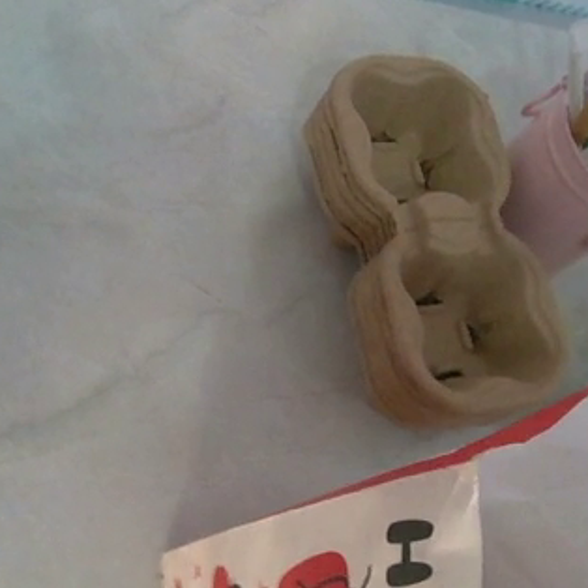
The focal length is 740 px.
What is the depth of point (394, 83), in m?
0.42
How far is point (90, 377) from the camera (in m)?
0.40
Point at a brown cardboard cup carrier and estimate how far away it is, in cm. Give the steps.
Location: (435, 242)
Endpoints: (384, 55), (482, 422)
Apparent size = √((482 − 384)² + (422 − 55)²) = 380 px
Real size ≈ 21.7 cm
Distance from the camera = focal length × real size / apparent size = 740 × 21.7 / 380 = 42.3 cm
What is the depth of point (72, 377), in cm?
39.6
